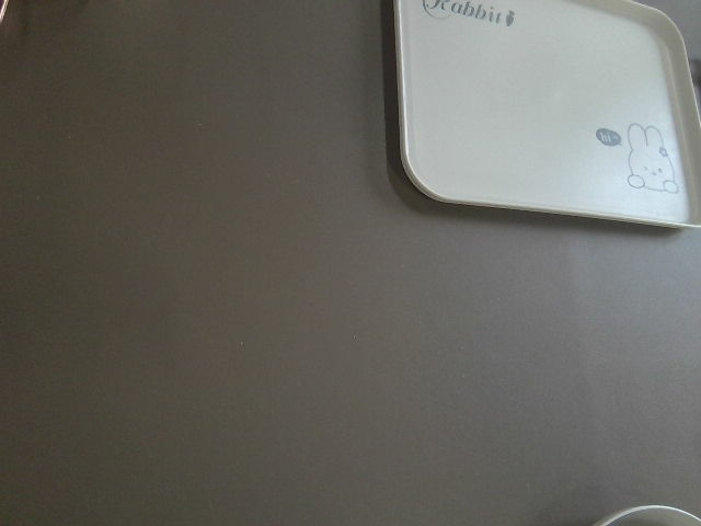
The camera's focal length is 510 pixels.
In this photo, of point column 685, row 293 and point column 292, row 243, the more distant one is point column 685, row 293.
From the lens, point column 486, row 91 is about 40.1 centimeters away.
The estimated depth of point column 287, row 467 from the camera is 28.9 centimeters.
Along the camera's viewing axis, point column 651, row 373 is 39.6 centimeters out.
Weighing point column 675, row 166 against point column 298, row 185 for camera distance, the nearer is point column 298, row 185.
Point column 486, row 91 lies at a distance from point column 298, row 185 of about 18.0 centimeters.
